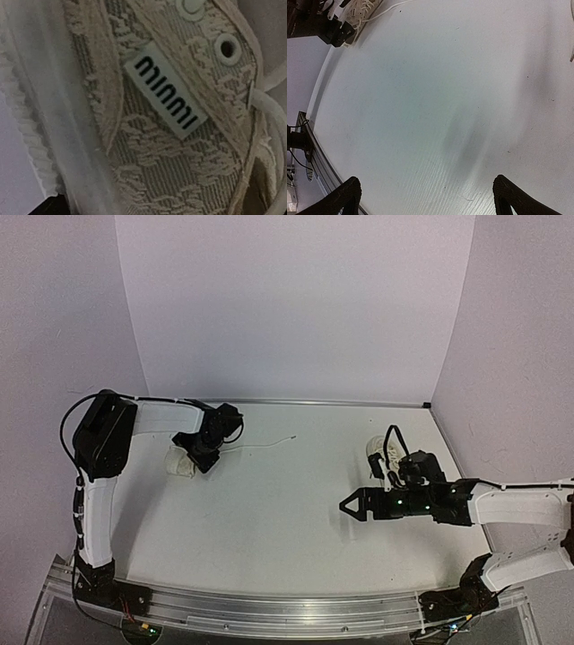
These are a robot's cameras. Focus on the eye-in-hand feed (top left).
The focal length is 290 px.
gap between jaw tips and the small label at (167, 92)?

about 4.8cm

